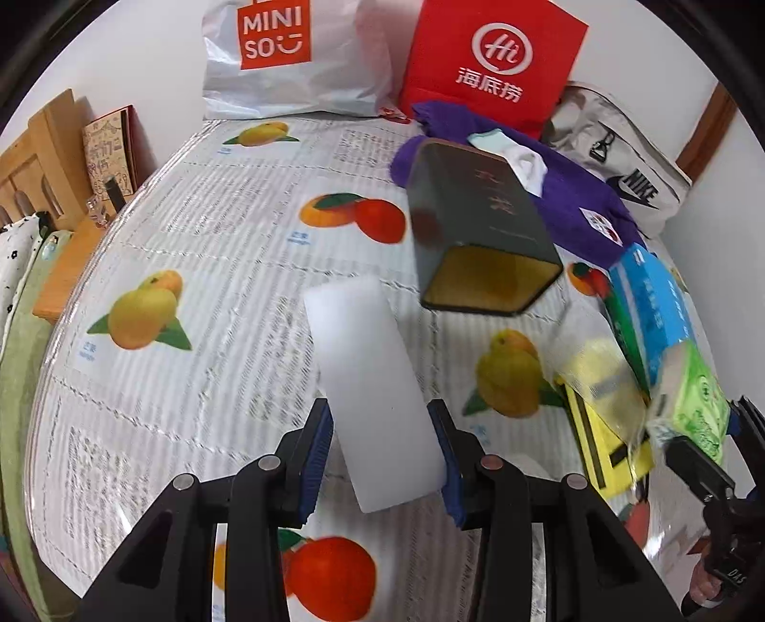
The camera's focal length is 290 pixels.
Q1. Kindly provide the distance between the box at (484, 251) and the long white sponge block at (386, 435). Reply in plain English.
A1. Straight-line distance, the box at (484, 251) to the long white sponge block at (386, 435): 4.0 in.

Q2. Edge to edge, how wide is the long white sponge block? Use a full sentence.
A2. Edge to edge, the long white sponge block spans 1.2 in.

